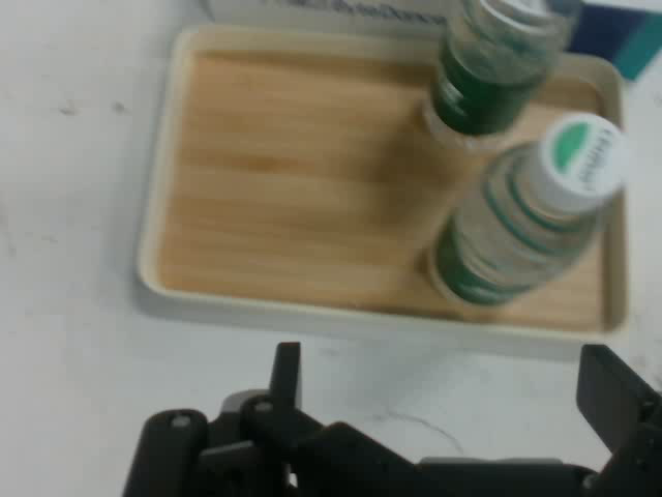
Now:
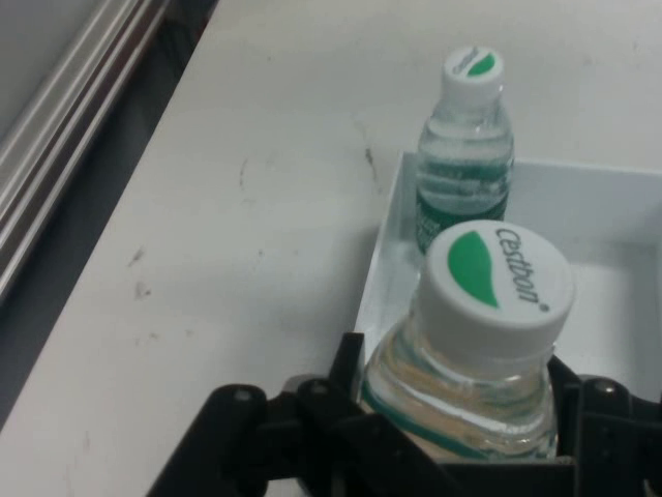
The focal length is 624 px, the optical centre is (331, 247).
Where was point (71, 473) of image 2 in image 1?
out of view
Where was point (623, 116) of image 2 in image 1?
out of view
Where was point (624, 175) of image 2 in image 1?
out of view
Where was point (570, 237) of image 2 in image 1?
out of view
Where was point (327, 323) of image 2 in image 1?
out of view
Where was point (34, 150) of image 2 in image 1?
out of view
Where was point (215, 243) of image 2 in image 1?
out of view
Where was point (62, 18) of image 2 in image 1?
out of view
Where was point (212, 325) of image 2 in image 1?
out of view
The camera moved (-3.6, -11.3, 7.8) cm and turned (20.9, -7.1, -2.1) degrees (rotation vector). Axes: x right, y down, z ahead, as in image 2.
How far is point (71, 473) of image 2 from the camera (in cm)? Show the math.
In image 1: out of view, so can't triangulate
Depth ≈ 41.1 cm
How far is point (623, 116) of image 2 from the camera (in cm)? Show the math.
In image 1: out of view, so can't triangulate
Depth ≈ 55.2 cm
